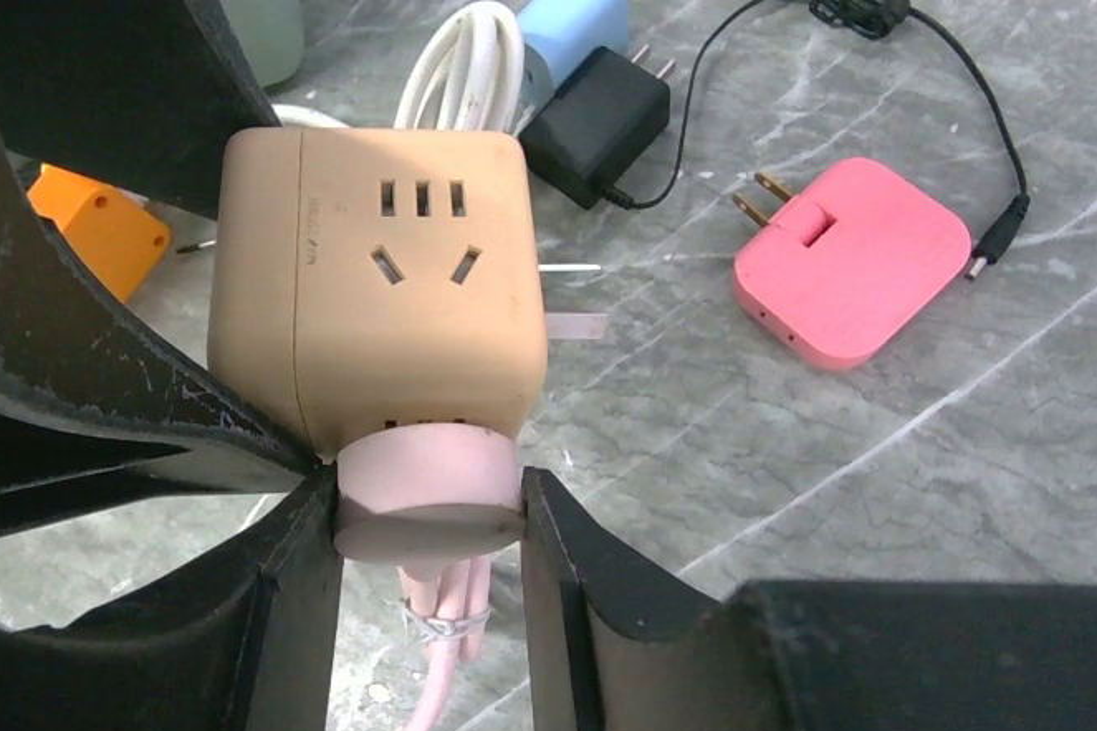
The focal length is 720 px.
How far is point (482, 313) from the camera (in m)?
0.124
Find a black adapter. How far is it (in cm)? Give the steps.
Position in the image: (588, 133)
Edges: (547, 181), (644, 72)
Apparent size = √((644 − 547)² + (181 − 72)²) = 146 px
Physical size ≈ 5.2 cm
Depth = focal length × physical size / apparent size = 720 × 5.2 / 146 = 25.6 cm
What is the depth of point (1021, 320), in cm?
23.8
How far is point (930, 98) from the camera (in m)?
0.264
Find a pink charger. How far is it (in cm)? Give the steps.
Position in the image: (861, 247)
Edges: (757, 320), (904, 179)
Apparent size = √((904 − 757)² + (320 − 179)²) = 204 px
Physical size ≈ 6.8 cm
Depth = focal length × physical size / apparent size = 720 × 6.8 / 204 = 24.0 cm
